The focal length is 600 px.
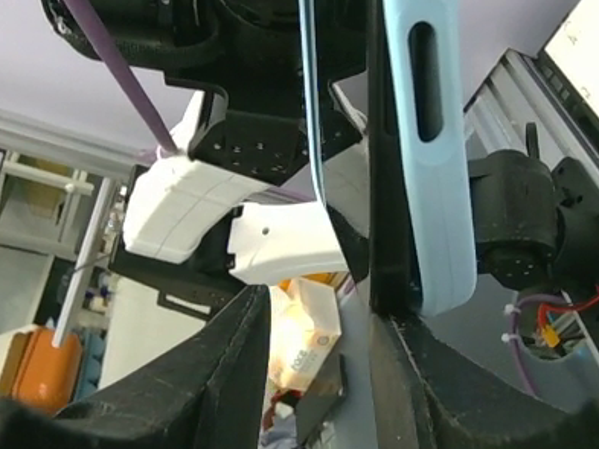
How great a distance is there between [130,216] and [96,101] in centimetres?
25.2

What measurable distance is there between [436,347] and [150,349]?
9.123 feet

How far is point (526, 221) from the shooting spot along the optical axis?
0.398 m

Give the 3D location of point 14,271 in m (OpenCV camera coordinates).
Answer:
(-1.375, 0.228, 2.965)

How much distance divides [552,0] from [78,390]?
2366 mm

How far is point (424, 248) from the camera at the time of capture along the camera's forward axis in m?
0.108

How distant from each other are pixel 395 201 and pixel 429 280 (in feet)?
0.053

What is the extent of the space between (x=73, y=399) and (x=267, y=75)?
2447mm

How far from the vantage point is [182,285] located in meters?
0.507

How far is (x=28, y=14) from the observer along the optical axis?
0.587 meters

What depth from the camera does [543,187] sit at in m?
0.414

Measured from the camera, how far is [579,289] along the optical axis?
0.460 meters

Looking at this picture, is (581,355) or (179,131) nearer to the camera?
(179,131)

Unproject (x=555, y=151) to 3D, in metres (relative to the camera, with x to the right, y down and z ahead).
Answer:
(0.244, -0.070, 0.557)

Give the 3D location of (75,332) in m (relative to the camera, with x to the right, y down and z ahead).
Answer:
(-0.976, 0.473, 2.671)

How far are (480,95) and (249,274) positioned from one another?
1.224 ft

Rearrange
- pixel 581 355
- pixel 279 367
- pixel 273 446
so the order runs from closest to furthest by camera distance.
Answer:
1. pixel 581 355
2. pixel 279 367
3. pixel 273 446

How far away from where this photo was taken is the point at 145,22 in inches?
9.70

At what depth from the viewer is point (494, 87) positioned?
2.216 feet

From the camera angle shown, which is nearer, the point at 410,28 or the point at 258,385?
the point at 410,28

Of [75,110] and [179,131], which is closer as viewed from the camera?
[179,131]

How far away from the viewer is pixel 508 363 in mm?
544

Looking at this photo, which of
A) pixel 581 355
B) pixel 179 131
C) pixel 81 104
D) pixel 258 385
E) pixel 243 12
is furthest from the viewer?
pixel 81 104
